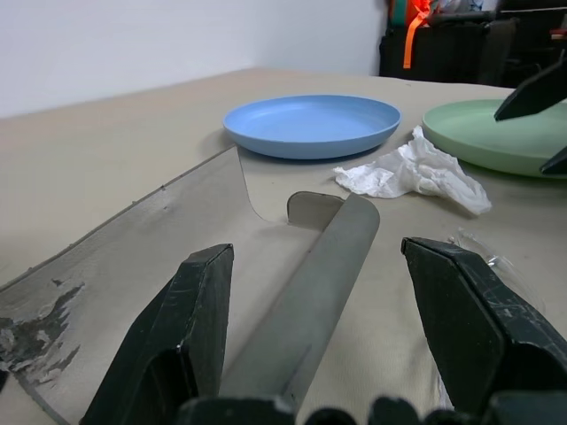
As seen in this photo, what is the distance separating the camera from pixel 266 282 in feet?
0.60

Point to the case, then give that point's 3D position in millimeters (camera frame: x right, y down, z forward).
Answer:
(264, 257), at (-11, 25, 200)

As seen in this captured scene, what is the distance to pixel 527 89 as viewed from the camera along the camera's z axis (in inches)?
10.18

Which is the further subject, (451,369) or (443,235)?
(443,235)

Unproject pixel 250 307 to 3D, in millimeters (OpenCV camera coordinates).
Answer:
(-16, 46, 169)

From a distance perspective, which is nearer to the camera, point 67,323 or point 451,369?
point 451,369

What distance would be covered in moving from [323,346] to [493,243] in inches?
5.50

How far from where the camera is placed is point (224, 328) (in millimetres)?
96

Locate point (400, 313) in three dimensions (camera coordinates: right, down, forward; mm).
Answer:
(54, 46, 161)

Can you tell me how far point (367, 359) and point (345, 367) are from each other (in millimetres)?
10

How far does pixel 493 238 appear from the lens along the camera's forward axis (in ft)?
0.69

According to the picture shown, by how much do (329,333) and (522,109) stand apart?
0.805 feet

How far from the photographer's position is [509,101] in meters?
0.27

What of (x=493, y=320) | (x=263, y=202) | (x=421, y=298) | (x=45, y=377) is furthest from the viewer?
(x=263, y=202)

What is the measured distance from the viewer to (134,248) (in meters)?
0.15

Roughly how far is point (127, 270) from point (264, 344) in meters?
0.07

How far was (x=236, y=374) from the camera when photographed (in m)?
0.11

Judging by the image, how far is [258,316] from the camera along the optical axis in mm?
165
